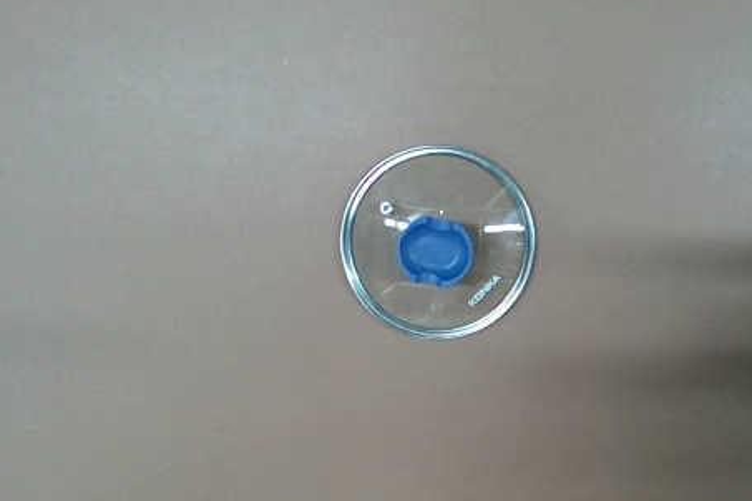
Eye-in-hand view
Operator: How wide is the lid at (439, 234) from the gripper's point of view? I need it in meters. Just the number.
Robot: 0.171
